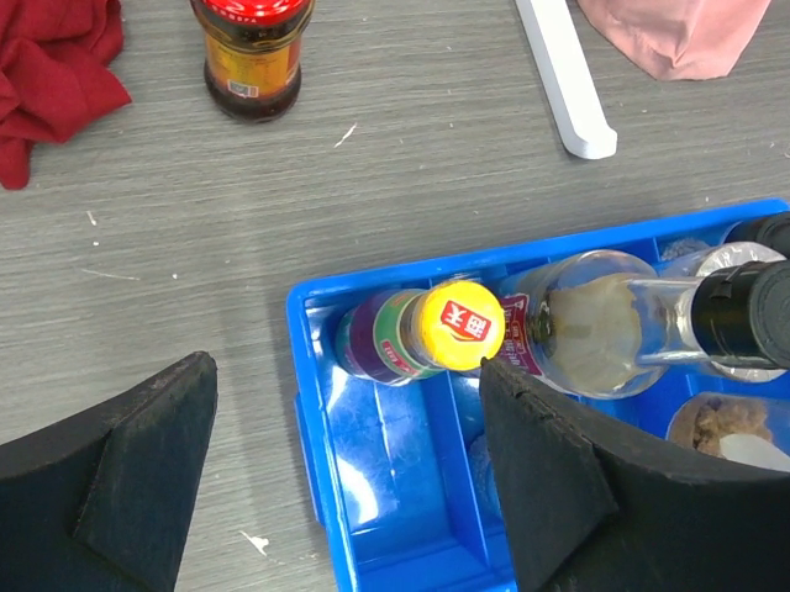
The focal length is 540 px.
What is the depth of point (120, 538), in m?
0.087
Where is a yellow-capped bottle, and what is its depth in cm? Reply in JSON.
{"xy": [415, 333], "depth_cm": 20.2}
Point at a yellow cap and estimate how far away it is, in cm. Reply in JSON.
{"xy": [458, 313], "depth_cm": 19.1}
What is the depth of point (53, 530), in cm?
6.8
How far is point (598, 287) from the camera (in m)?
0.209
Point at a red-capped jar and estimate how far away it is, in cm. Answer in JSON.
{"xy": [252, 27], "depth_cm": 26.3}
